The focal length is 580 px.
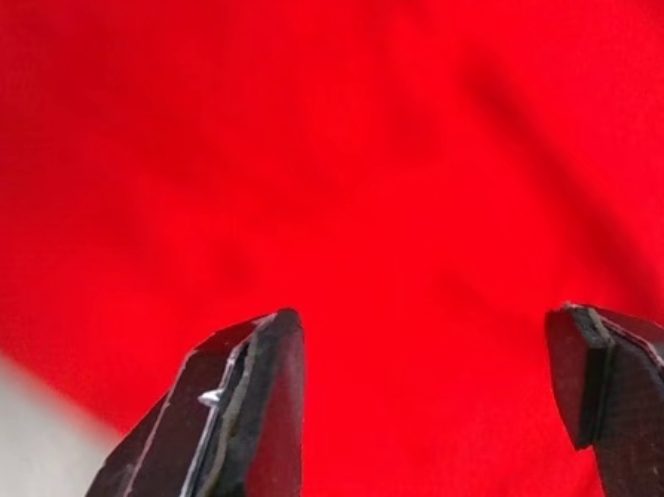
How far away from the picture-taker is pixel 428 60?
15.7cm

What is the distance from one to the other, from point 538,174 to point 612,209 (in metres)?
0.03

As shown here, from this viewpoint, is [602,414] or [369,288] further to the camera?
[369,288]

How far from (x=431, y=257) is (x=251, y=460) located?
0.10 meters

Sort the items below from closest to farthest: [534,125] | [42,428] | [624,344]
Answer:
[624,344]
[42,428]
[534,125]

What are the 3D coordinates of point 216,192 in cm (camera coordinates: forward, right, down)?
(14.6, -2.8, -1.4)

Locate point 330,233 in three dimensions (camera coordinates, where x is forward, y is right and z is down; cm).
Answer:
(15.0, 0.0, -0.4)

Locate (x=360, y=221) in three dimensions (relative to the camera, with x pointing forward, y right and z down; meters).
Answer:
(0.152, 0.007, -0.007)

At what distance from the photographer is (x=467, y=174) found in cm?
15.8

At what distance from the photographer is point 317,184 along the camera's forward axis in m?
0.15

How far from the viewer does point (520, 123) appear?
16.0 centimetres

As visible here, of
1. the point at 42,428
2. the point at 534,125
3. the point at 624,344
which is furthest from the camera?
the point at 534,125

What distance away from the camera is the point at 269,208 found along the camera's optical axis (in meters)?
0.15

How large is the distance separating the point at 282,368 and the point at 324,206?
0.08 meters

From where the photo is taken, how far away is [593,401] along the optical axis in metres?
0.08

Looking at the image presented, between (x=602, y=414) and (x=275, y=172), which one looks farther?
(x=275, y=172)

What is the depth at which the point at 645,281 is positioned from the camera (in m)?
0.16

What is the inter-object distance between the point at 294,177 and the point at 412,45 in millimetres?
48

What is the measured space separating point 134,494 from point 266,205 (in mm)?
97

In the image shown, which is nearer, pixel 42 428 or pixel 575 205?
pixel 42 428

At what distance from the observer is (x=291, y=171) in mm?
150

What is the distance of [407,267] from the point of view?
152 mm

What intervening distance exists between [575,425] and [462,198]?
0.272 ft
